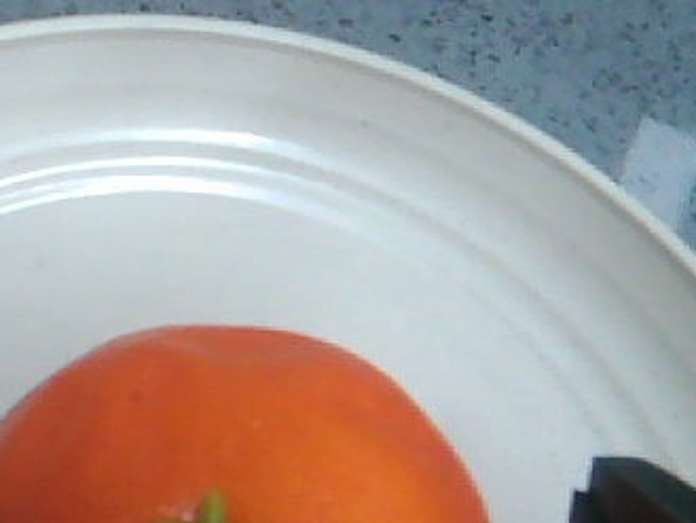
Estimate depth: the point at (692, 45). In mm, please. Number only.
253
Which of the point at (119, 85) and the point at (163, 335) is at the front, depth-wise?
point at (163, 335)
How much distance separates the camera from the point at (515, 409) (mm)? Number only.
181
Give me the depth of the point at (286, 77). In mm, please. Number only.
184
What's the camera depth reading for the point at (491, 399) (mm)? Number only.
181
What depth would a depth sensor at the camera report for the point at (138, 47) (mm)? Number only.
176
